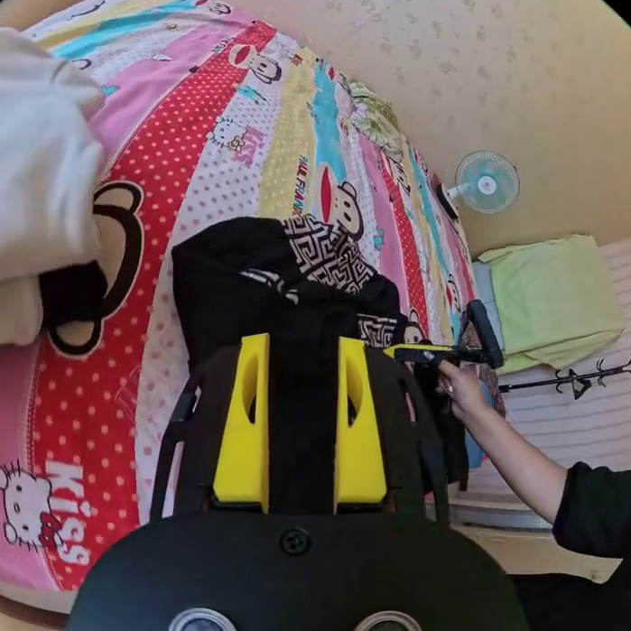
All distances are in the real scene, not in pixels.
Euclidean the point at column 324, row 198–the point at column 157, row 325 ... 0.421 meters
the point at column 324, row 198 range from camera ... 0.515 meters
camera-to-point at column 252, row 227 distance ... 0.330 meters
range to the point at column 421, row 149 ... 1.324 meters
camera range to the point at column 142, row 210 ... 0.253 meters
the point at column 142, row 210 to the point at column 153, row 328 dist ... 0.148 meters
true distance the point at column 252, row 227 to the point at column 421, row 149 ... 1.535 meters
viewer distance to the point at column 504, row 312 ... 1.824 meters
